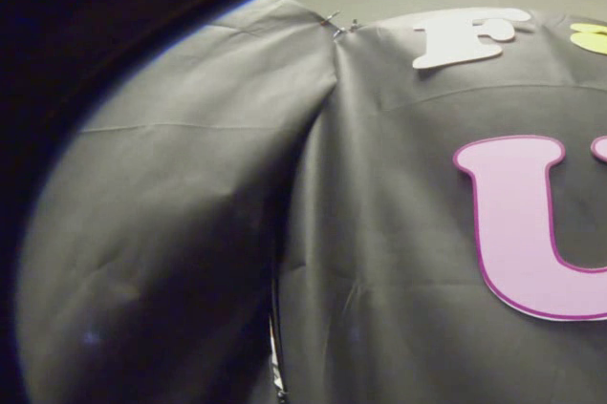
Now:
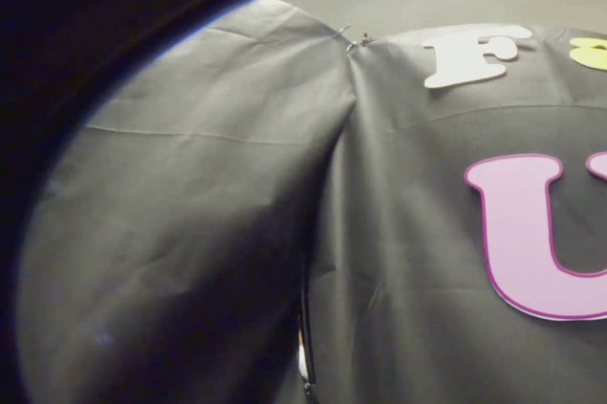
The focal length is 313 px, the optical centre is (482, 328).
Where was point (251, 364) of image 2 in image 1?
[218, 372]
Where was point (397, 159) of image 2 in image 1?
[380, 141]
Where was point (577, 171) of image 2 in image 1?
[581, 155]
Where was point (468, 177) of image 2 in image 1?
[459, 159]
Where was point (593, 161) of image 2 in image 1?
[598, 145]
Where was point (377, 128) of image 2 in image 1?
[359, 110]
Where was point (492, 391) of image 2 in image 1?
[484, 398]
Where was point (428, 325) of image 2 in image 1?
[413, 325]
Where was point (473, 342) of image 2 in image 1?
[463, 344]
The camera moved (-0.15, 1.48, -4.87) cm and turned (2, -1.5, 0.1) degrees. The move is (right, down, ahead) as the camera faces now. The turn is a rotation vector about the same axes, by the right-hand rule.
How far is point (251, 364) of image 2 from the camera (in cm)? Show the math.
Same point in image 1: (218, 372)
Lens distortion: too large to triangulate
Estimated depth ~ 30.0 cm
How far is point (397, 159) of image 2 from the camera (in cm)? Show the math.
Same point in image 1: (380, 141)
Lens distortion: too large to triangulate
Estimated depth ~ 44.7 cm
